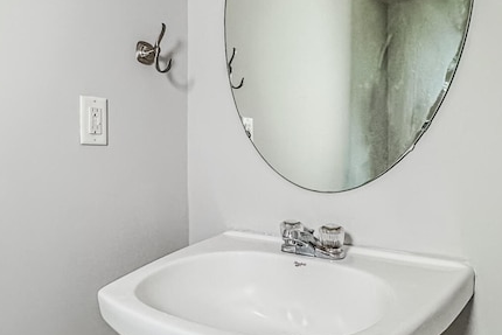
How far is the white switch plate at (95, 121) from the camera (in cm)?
101.7
